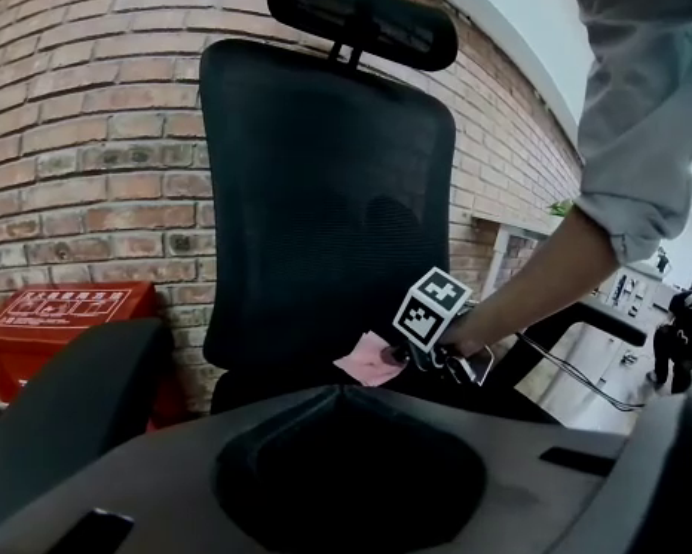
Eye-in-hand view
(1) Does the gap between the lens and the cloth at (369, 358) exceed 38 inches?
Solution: no
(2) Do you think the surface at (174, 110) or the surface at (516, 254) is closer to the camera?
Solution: the surface at (174, 110)
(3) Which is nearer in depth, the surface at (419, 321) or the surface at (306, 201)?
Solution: the surface at (419, 321)
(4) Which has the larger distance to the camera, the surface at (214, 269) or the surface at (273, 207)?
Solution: the surface at (214, 269)
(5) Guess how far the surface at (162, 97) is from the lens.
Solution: 11.2 inches
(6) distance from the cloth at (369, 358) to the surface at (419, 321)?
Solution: 6.8 inches
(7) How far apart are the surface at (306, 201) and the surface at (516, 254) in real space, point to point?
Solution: 48.1 inches
